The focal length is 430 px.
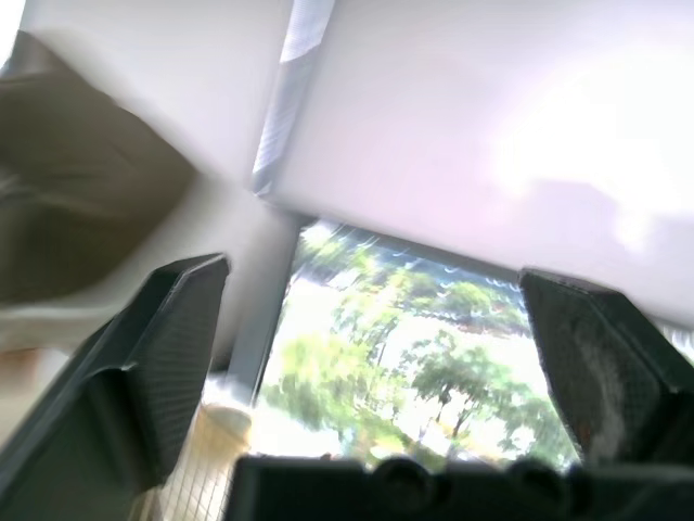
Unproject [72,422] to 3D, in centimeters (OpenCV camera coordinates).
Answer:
(-3.8, 2.2, 5.7)

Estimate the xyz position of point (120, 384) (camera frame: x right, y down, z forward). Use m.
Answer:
(-0.033, 0.018, 0.062)

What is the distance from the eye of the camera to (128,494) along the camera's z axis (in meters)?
0.069

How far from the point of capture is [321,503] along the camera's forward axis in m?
0.043

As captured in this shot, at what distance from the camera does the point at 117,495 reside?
6.7 cm

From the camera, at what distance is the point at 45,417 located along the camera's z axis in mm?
57

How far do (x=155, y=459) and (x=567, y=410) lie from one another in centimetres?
7.6

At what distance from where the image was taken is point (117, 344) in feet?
0.214

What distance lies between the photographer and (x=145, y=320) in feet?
0.225

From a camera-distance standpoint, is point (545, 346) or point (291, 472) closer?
point (291, 472)

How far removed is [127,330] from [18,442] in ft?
0.064

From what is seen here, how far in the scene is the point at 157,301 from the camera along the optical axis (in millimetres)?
73

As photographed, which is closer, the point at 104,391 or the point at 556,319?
the point at 104,391

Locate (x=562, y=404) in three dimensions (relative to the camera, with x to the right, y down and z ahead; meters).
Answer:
(0.043, 0.029, 0.084)

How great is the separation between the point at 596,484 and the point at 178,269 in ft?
0.248

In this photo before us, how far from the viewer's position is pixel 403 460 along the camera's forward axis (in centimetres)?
4.7

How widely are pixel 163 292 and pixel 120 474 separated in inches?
1.17

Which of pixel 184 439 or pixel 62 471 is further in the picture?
pixel 184 439

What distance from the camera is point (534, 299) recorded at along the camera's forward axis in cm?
9.7
